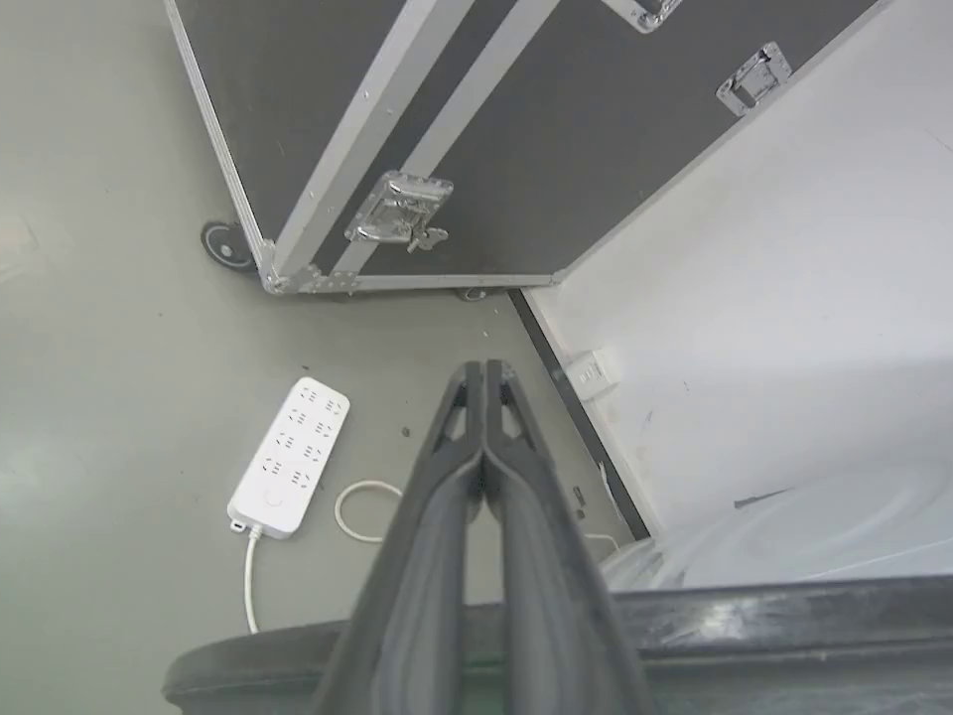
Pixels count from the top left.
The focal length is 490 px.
- breadth of the white power strip (inches): 4.0
- object length the white power strip (inches): 9.8
- estimated depth of the dark flight case (inches): 30.7
